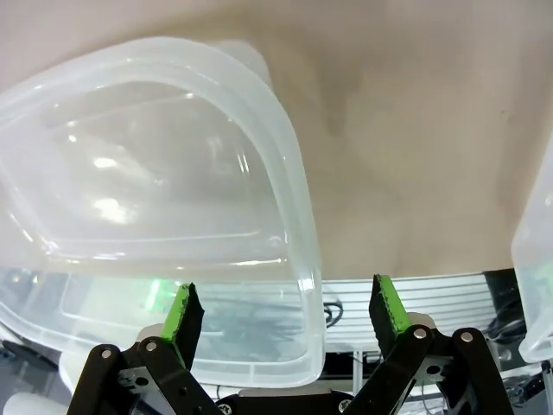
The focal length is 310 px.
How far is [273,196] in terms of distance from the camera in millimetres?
204

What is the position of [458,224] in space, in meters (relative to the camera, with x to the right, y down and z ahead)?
(0.133, 0.008, 0.204)

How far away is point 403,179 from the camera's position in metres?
0.18

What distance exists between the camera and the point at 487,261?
0.23m

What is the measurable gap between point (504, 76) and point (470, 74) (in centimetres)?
2.3

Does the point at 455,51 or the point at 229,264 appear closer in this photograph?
the point at 455,51

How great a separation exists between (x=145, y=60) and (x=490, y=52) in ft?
0.60

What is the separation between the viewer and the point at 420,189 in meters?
0.19

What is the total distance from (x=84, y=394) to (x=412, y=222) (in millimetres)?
212

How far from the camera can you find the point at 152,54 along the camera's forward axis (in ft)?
0.47

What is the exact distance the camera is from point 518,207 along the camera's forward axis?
18.5 cm

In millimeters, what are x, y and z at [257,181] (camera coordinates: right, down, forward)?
(-13, -20, 197)

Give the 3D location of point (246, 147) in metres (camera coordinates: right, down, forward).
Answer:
(-0.018, -0.039, 0.180)

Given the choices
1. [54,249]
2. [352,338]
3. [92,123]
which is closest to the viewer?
[92,123]

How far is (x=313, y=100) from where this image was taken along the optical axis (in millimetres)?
157

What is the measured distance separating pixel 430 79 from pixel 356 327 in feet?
1.80

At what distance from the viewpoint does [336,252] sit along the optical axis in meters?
0.23

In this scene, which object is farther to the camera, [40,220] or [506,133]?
[40,220]

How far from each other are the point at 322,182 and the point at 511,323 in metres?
0.66

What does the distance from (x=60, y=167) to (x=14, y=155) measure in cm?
5.9

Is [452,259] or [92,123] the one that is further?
[452,259]

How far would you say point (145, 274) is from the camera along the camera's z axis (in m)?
0.28

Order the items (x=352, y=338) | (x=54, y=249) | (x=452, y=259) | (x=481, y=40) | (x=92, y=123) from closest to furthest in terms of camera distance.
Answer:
(x=481, y=40) < (x=92, y=123) < (x=452, y=259) < (x=54, y=249) < (x=352, y=338)
